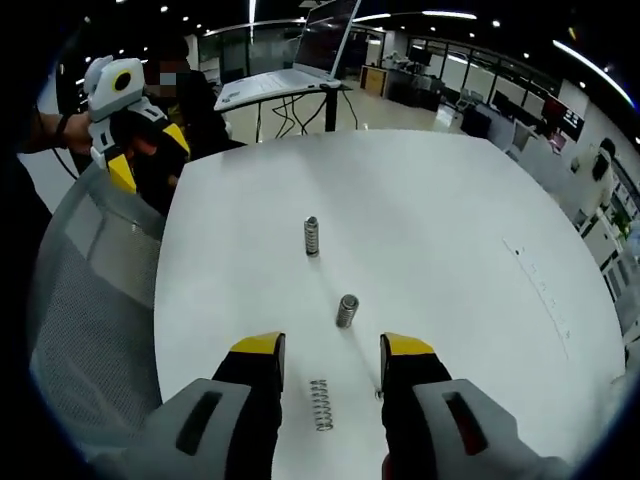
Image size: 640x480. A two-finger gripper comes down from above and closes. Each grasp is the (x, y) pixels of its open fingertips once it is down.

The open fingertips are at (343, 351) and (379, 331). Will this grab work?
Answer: No

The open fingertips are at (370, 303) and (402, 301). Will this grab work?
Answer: No

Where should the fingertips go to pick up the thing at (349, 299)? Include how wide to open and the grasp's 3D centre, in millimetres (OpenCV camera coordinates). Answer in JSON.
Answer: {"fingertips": [[327, 322], [363, 305]], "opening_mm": 38, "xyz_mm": [16, 64, 189]}

